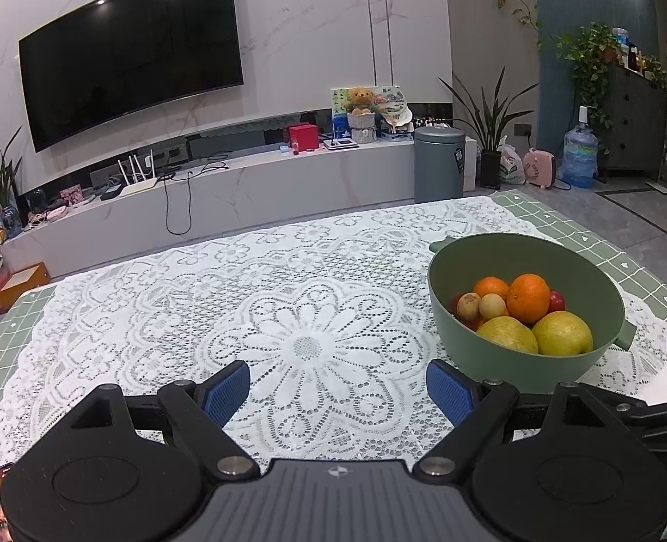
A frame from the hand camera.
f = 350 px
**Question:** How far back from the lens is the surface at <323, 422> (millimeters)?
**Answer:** 272 mm

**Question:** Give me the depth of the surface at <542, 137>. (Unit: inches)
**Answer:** 80.5 in

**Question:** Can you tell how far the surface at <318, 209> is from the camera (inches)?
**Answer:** 66.9 in

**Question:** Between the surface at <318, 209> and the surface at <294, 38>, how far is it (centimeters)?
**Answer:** 92.2 cm

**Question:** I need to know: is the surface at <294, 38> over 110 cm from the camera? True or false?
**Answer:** true

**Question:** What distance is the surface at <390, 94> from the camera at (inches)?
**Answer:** 66.8 in

